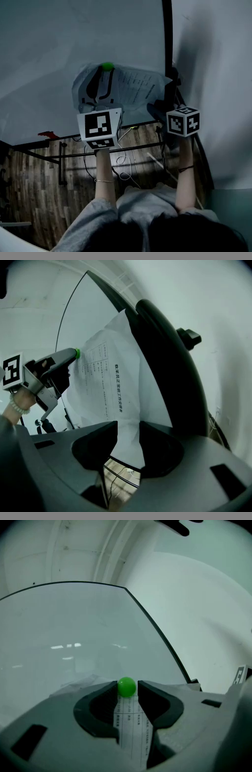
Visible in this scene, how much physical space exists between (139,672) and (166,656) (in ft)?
0.326

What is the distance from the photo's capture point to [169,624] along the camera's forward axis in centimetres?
65.4

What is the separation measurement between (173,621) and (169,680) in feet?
2.200

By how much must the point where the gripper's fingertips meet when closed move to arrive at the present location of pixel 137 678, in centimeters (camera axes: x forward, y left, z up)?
(1.5, -1.0, -0.6)

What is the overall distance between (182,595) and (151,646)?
2.245 feet

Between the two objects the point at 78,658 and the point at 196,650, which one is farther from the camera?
the point at 196,650

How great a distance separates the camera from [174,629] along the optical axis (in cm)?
62.0

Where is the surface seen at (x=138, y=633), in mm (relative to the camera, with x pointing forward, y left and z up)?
(194, -32, 33)

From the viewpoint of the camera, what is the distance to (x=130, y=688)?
10.3cm

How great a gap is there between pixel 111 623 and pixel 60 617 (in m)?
0.128

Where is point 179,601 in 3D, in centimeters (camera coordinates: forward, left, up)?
(52.0, -47.9, 40.3)

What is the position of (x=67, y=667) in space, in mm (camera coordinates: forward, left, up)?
(97, 91, -33)

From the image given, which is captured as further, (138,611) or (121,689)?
(138,611)

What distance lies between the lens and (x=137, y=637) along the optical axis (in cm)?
18.4

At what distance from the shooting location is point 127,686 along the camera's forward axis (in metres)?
0.108

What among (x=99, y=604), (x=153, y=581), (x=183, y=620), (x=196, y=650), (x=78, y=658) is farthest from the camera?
(x=153, y=581)

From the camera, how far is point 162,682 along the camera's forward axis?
0.134m

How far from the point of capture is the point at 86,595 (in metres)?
0.223

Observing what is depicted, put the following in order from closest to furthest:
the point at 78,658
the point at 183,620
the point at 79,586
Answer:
1. the point at 78,658
2. the point at 79,586
3. the point at 183,620

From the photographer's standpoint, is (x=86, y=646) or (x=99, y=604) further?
(x=99, y=604)

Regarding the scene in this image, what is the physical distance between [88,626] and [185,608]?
0.733 m

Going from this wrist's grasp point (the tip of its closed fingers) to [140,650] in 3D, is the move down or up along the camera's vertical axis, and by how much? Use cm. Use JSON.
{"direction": "up", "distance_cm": 4.3}

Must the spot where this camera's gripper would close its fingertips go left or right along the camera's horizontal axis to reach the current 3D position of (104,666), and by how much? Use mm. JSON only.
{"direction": "left", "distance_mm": 45}

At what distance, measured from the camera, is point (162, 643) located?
8.16 inches

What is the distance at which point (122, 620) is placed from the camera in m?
0.202

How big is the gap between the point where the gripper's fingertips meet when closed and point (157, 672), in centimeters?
6.5

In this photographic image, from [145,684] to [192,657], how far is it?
673mm
